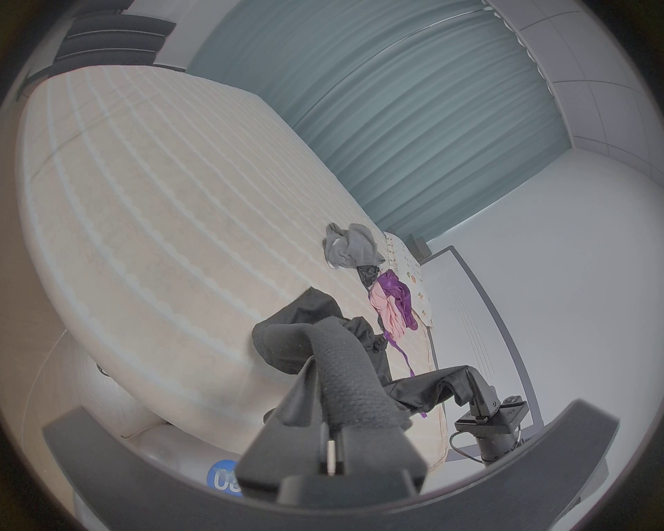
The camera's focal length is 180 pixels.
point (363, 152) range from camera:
1396 mm
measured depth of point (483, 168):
1213 mm
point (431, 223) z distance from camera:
1661 mm
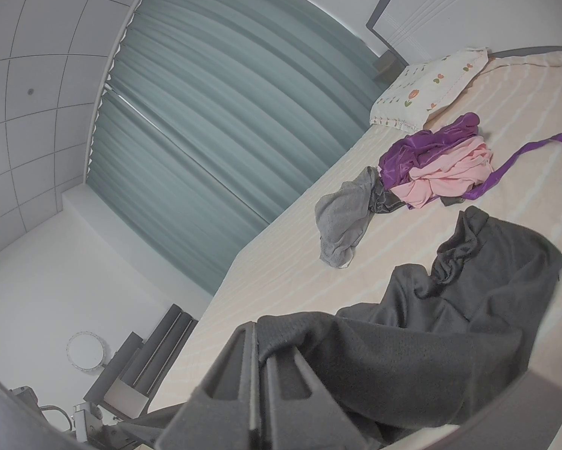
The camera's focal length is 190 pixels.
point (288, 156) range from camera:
1609 mm
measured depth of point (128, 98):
1462 mm
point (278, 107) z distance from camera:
1420 mm
